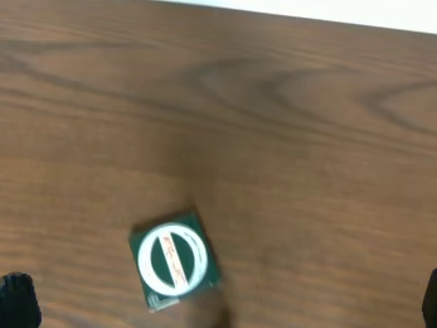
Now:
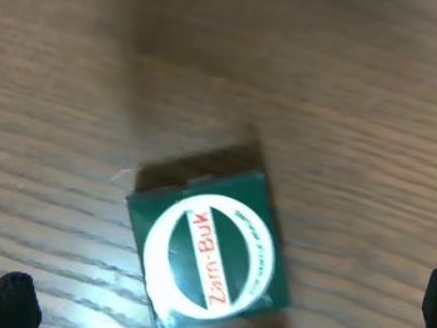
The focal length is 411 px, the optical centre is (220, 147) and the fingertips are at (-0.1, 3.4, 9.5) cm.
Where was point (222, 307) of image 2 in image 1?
[183, 286]
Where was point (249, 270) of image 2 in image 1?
[195, 263]
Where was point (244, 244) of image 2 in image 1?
[190, 249]
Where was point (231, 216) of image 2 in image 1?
[181, 235]
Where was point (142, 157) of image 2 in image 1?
[132, 221]
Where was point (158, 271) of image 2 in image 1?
[146, 271]
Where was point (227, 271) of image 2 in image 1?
[183, 265]
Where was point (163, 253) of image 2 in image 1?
[148, 260]
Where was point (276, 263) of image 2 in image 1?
[208, 257]
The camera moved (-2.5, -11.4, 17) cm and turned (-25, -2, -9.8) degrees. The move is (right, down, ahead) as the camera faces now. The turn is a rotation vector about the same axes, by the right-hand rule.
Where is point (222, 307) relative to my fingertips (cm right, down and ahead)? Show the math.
Match in image 1: (183, 286)
Lens distortion: small
Without the rotation = (183, 286) rotated by (25, 2, 9.8) degrees = (192, 96)
Shift in y = 96 − 307 = -211 px
Pixels from centre = 96 − 147 = -51 px
Depth = (focal length × move down − pixels from centre × move ahead) ÷ shift = (411 × (-11.4) − (-51) × 17) ÷ (-211) = (-4685.4 − (-867)) ÷ (-211) = -3818.4 ÷ (-211) = 18.1 cm
Right of the camera = (x − centre x) × depth ÷ focal length = (222 − 220) × 18.1 ÷ 411 = 0.1 cm
Down from the camera = (y − centre y) × depth ÷ focal length = (307 − 147) × 18.1 ÷ 411 = 7.0 cm
From the fingertips = (right, down, depth) − fingertips = (0.1, 7.0, 18.1) − (-0.1, 3.4, 9.5) = (0.2, 3.6, 8.6) cm
Between the fingers? no
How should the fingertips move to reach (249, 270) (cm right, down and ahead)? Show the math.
Match in image 1: (195, 263)
Lens distortion: small
Without the rotation = (195, 263) rotated by (25, 2, 9.8) degrees = (206, 76)
Shift in y = 76 − 270 = -194 px
Pixels from centre = 76 − 147 = -71 px
Depth = (focal length × move down − pixels from centre × move ahead) ÷ shift = (411 × (-11.4) − (-71) × 17) ÷ (-194) = (-4685.4 − (-1207)) ÷ (-194) = -3478.4 ÷ (-194) = 17.9 cm
Right of the camera = (x − centre x) × depth ÷ focal length = (249 − 220) × 17.9 ÷ 411 = 1.3 cm
Down from the camera = (y − centre y) × depth ÷ focal length = (270 − 147) × 17.9 ÷ 411 = 5.4 cm
From the fingertips = (right, down, depth) − fingertips = (1.3, 5.4, 17.9) − (-0.1, 3.4, 9.5) = (1.4, 2.0, 8.4) cm
Between the fingers? no
